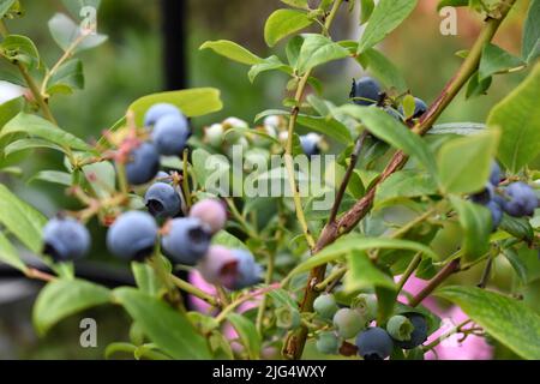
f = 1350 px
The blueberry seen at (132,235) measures 15 millimeters across.
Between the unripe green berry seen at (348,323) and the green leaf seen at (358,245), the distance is 80 millimeters.
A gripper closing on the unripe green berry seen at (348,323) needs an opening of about 10 millimeters.
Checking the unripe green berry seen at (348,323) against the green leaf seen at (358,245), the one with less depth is the green leaf.
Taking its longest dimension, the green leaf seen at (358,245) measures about 41 millimeters.
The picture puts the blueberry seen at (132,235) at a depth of 365 millimeters.
